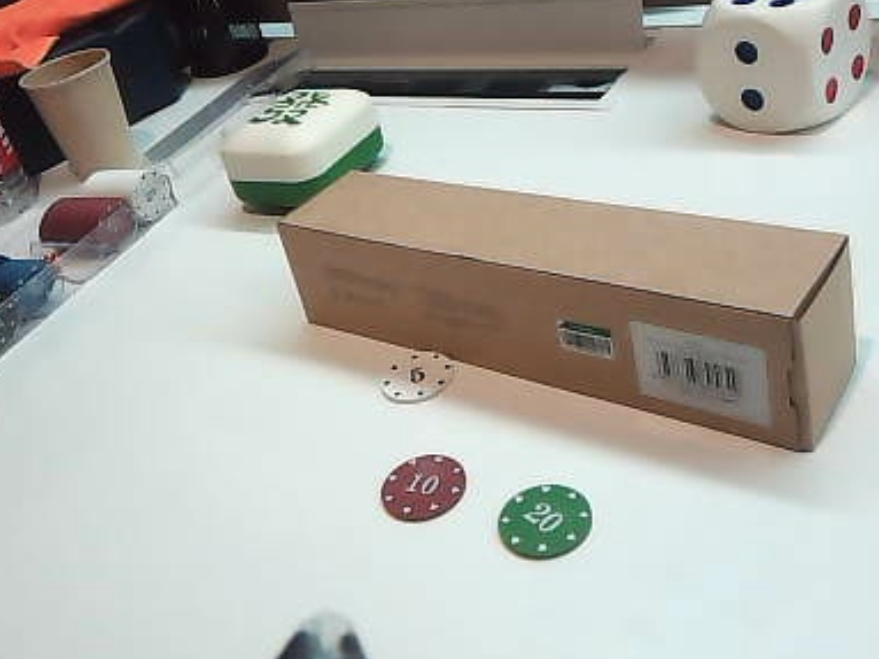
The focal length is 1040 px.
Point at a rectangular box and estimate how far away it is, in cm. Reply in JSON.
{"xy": [570, 288], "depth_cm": 46.2}
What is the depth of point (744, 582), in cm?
38.1
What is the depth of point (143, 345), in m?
0.628
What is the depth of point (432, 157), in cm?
75.7
